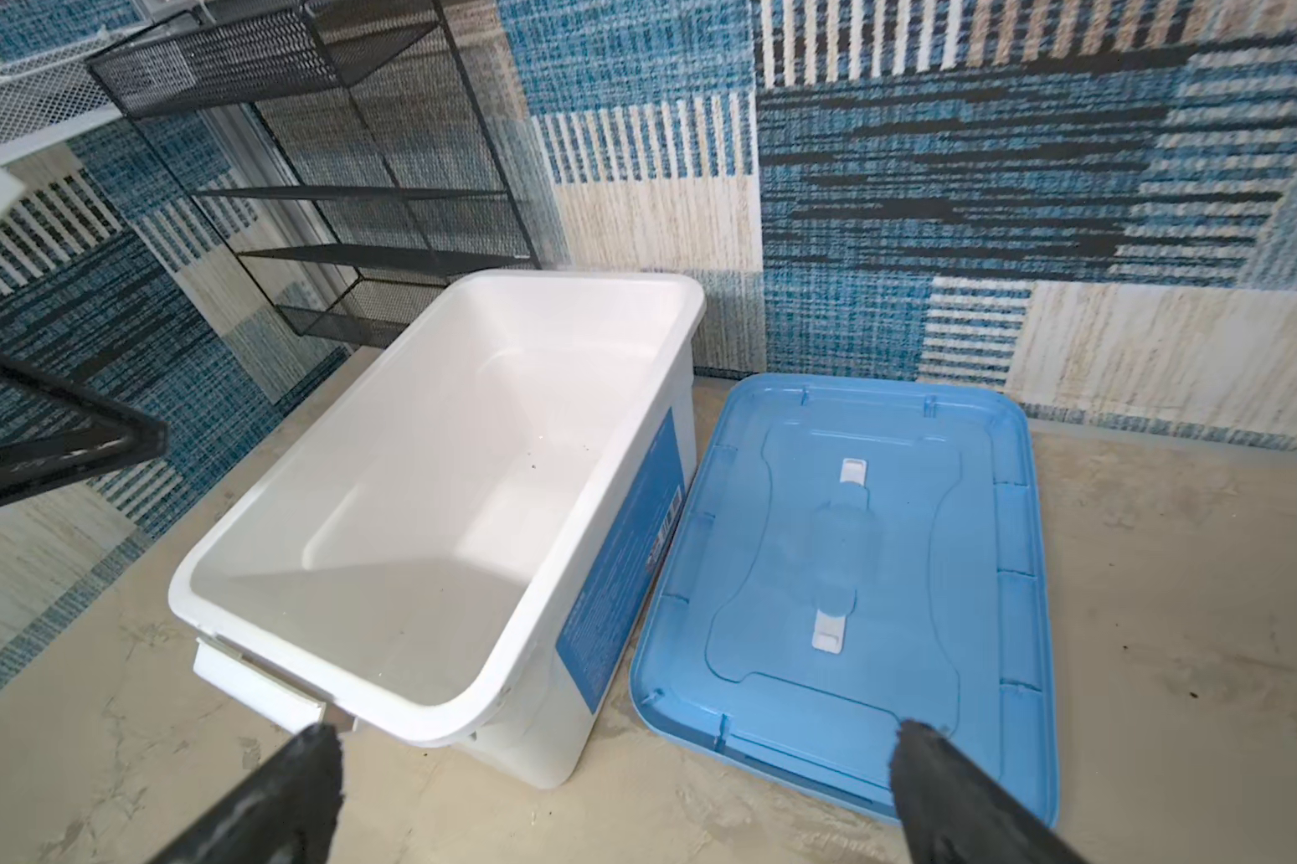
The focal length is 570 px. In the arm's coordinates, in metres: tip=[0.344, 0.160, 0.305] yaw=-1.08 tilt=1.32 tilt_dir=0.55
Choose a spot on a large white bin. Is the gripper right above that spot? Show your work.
Large white bin: at (179, 588)
Where the gripper would land: below the image
Error right in the image ≈ -0.276 m
Error up in the image ≈ 0.153 m
Image right, in the arm's axes = (cos(yaw), sin(yaw)) = (cos(-1.08), sin(-1.08)) = (0.471, -0.882)
Image up, in the arm's axes = (-sin(yaw), cos(yaw)) = (0.882, 0.471)
Move = error right × image right + error up × image up = -0.276 × (0.471, -0.882) + 0.153 × (0.882, 0.471) = (0.005, 0.315) m
Target = tip + move = (0.344, 0.160) + (0.005, 0.315) = (0.349, 0.475) m
Length of the move = √(0.005² + 0.315²) = 0.315 m
Lined up (within 0.02 m)? 0.315 ≥ 0.02, so no
